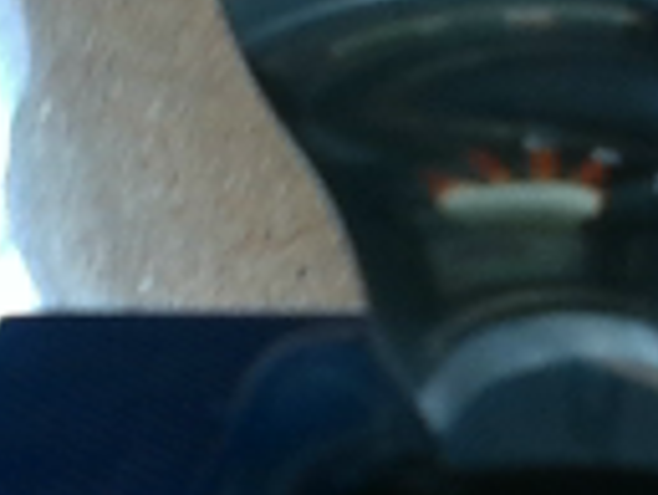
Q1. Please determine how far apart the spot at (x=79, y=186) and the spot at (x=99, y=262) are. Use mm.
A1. 13 mm

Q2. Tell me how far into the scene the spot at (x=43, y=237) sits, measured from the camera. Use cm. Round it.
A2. 27 cm

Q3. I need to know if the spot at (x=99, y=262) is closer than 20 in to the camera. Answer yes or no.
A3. Yes

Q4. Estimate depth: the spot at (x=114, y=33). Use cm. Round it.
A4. 26 cm

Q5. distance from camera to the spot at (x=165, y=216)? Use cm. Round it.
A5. 27 cm

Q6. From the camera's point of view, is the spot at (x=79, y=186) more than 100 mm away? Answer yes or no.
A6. Yes

